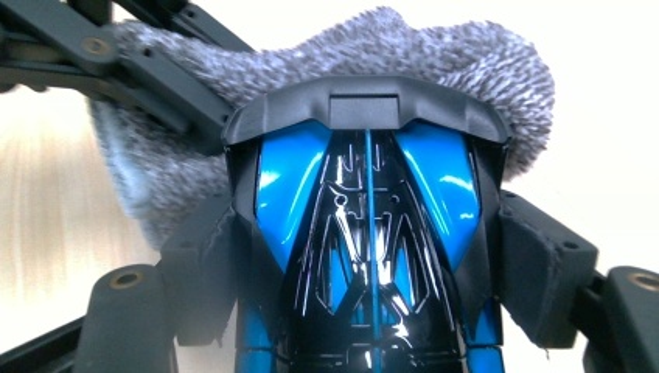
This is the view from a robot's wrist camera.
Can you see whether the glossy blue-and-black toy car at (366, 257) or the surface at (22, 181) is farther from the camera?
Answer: the surface at (22, 181)
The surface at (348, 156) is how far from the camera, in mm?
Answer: 78 millimetres
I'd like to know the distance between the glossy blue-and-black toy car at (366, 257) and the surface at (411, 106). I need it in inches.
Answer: 1.4 inches
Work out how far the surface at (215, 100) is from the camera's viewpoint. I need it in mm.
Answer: 95 millimetres
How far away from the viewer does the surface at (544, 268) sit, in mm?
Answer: 62 millimetres
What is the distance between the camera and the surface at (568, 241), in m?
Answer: 0.062 metres
